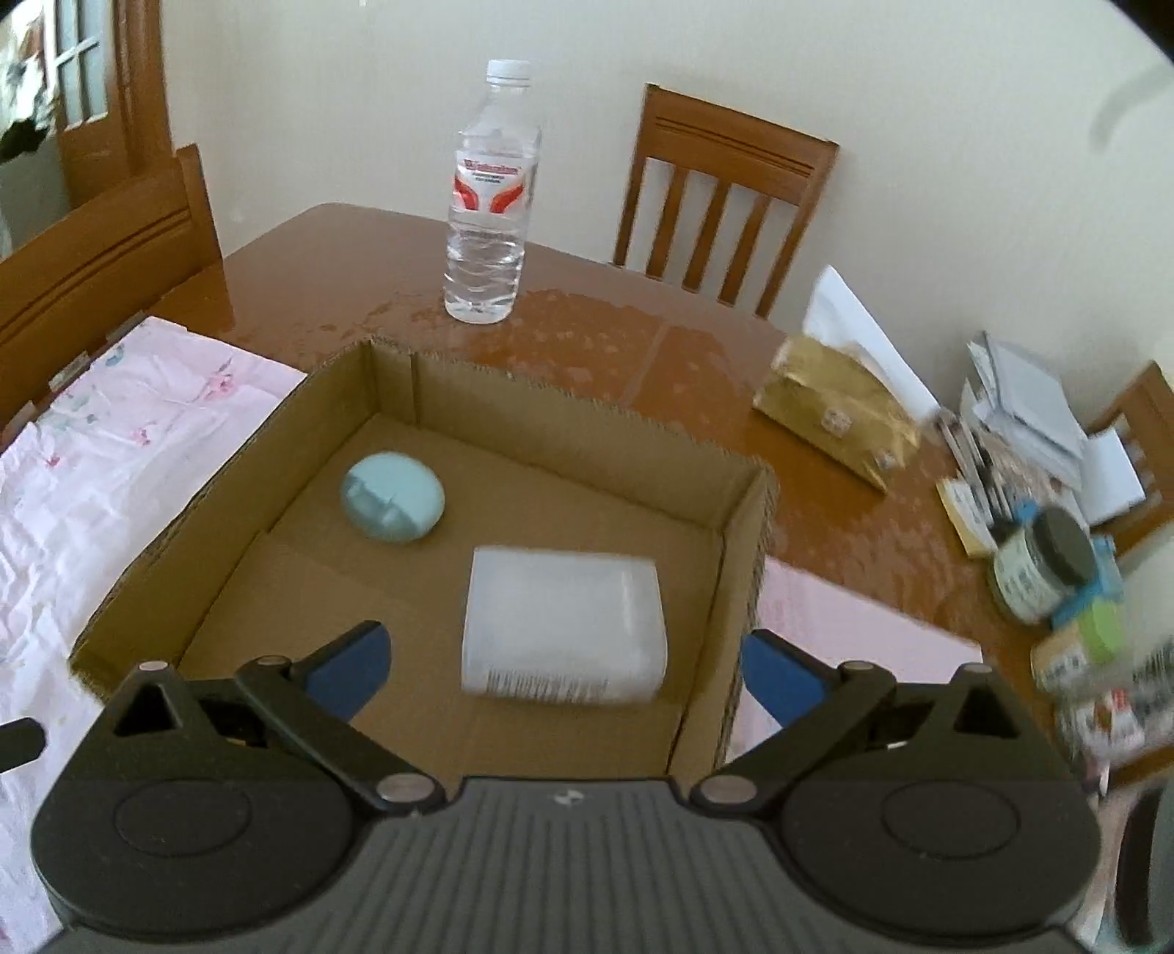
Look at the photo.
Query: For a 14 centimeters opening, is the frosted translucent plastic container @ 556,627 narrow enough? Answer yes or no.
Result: Yes
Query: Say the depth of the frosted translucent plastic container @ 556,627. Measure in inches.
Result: 8.6
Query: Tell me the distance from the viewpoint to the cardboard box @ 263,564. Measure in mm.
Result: 258
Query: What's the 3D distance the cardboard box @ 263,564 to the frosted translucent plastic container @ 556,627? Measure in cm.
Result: 16.4
